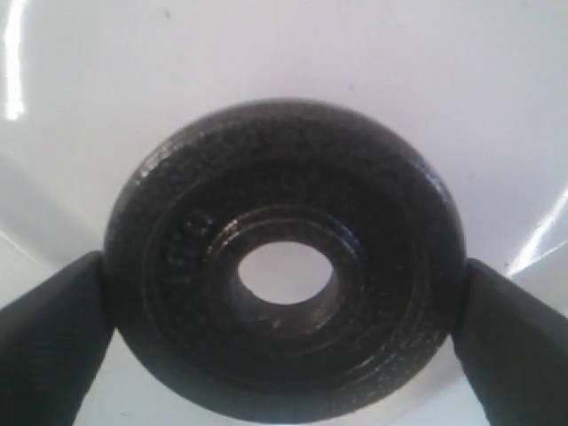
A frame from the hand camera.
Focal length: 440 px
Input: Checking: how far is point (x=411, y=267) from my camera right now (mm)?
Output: 98 millimeters
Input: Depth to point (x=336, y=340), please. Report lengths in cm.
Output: 10.3 centimeters
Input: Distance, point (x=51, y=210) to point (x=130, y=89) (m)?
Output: 0.055 meters
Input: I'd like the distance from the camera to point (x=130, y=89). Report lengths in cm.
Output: 14.8 centimeters
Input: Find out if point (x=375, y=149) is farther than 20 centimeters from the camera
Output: no
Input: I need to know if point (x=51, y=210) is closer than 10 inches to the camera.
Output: yes
